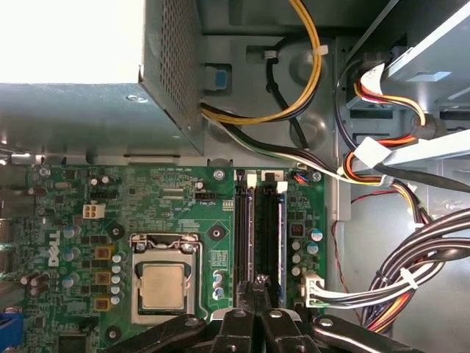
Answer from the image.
Which way does the square metal processor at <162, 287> need to move, left or right, to be horizontally centred in the photo? right
Is the square metal processor too wide to grasp if the fingers open to 7 cm? no
camera frame: the location of the square metal processor at <162, 287> relative to the motherboard at <123, 249>, as left/right, up/down, forward/back distances? right by 3.1 cm, down by 2.6 cm, back by 0.5 cm
